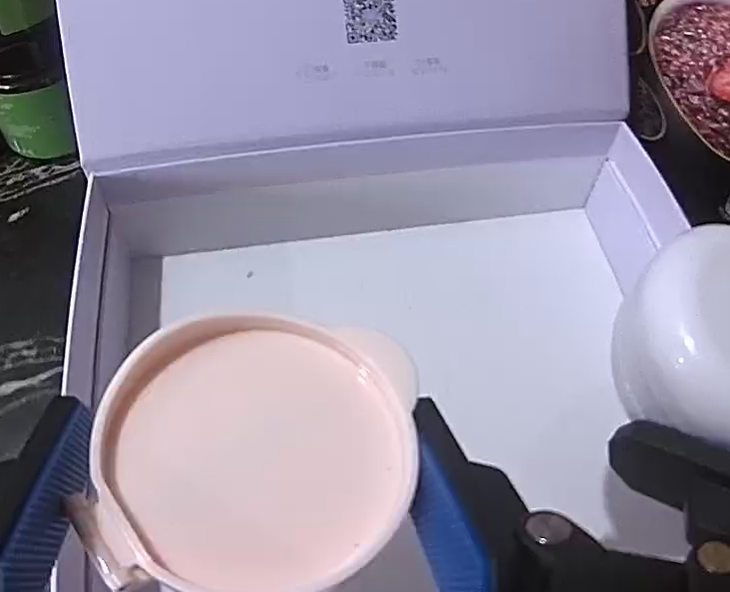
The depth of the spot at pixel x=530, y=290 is 10.2 in.
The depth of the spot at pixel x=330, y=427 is 4.3 in.
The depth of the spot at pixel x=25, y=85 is 9.6 in.
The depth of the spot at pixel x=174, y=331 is 4.4 in.
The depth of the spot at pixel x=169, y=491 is 3.9 in.
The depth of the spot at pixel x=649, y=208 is 9.2 in.
